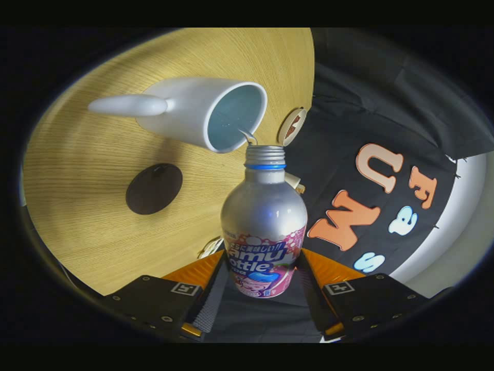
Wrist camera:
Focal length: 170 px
The span of the silver bottle from edge to edge is 5.9 centimetres.
The white cup appears at a camera distance of 8.3 centimetres.
